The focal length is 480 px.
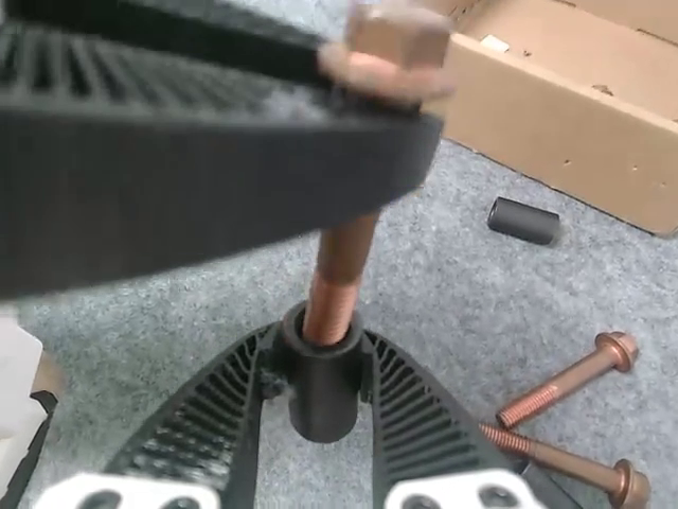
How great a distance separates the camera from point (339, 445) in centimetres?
21.4

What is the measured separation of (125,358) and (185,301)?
0.038 meters

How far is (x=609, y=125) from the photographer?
237 millimetres

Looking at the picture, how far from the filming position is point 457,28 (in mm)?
351

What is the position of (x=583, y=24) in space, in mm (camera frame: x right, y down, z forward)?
(187, -168, 363)

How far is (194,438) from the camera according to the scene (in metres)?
0.086

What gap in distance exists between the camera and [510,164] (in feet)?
0.951

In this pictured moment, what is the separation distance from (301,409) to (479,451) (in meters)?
0.053

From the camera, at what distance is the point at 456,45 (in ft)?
0.833

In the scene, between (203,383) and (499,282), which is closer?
(203,383)

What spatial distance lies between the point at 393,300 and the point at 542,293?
0.079m

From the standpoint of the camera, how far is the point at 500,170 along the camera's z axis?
292 mm

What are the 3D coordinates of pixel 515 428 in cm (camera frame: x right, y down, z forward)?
(8.2, 8.2, 21.9)

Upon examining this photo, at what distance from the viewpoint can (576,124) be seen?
0.247 m

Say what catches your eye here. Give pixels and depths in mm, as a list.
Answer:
- black sleeve [320,398]: 117 mm
- loose sleeve [521,222]: 257 mm

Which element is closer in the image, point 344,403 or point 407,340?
point 344,403

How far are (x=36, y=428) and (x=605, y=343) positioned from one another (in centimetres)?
26.1

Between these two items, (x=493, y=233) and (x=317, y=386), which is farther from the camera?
(x=493, y=233)
